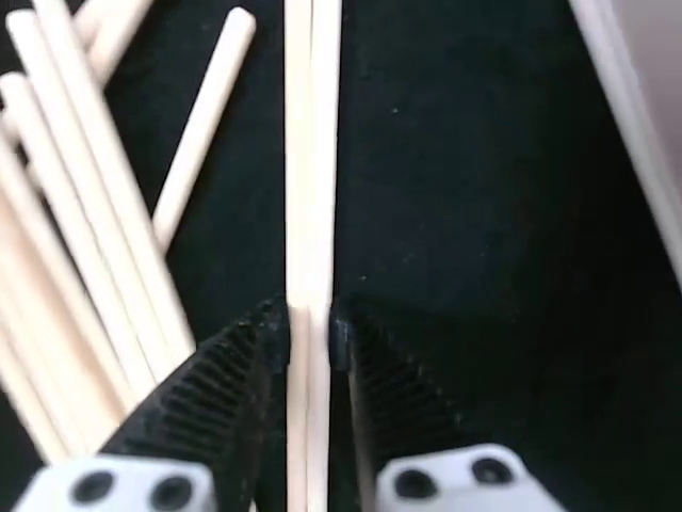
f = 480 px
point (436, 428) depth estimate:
9 centimeters
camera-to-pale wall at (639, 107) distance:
11 centimeters
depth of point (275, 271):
12 centimeters
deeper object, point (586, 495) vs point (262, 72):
point (586, 495)
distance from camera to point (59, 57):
10 centimeters
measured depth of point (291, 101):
11 centimeters
